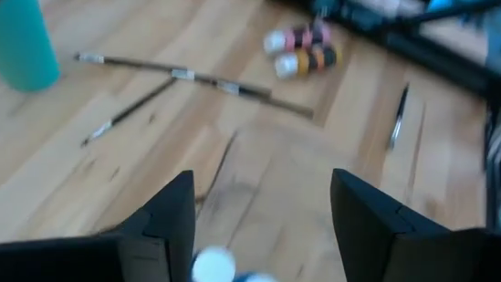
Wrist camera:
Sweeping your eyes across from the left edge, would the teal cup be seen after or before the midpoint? Before
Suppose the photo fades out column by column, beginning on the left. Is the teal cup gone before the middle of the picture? Yes
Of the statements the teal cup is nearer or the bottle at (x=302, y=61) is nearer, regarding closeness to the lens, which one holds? The teal cup is nearer
